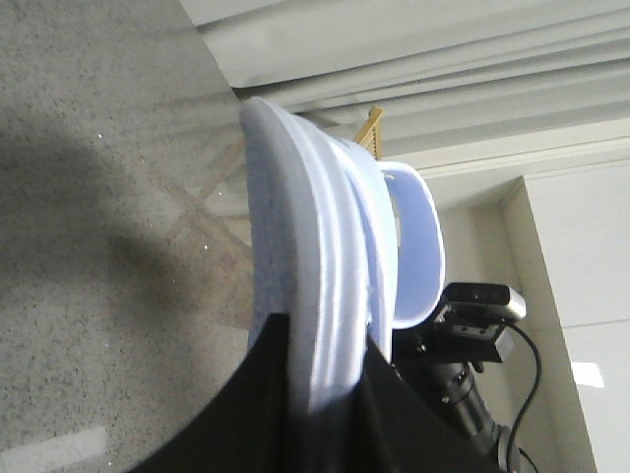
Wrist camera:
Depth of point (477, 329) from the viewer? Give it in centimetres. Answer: Approx. 36.8 centimetres
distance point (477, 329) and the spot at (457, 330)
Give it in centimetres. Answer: Approx. 1.5 centimetres
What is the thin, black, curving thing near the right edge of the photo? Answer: A cable
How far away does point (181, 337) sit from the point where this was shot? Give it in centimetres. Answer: Approx. 54.4 centimetres
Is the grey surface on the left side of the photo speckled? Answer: Yes, it is
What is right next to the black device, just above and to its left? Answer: A pale blue, rounded, loop-like shape
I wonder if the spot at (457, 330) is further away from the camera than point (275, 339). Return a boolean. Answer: True
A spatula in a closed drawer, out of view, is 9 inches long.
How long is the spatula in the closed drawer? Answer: 9 inches
